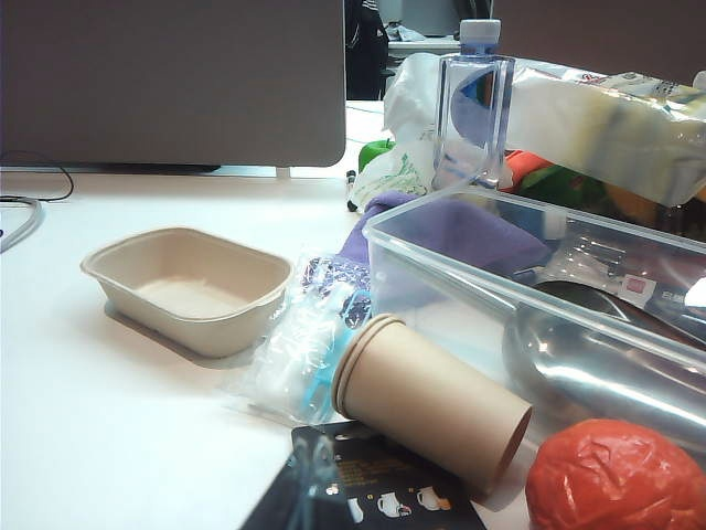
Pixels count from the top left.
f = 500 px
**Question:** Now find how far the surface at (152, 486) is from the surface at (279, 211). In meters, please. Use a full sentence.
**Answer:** The 3D distance between the surface at (279, 211) and the surface at (152, 486) comes to 0.435 m.

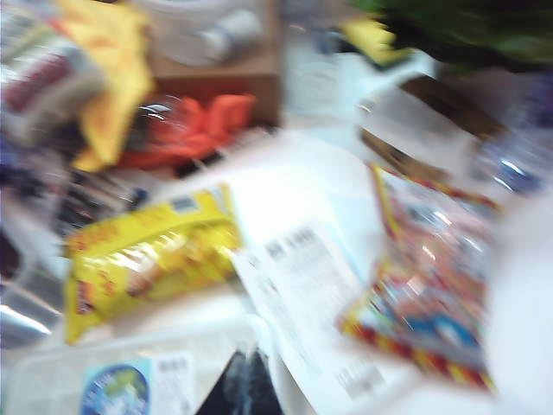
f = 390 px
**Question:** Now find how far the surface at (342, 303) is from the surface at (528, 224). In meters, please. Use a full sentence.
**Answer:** The 3D distance between the surface at (528, 224) and the surface at (342, 303) comes to 0.235 m.

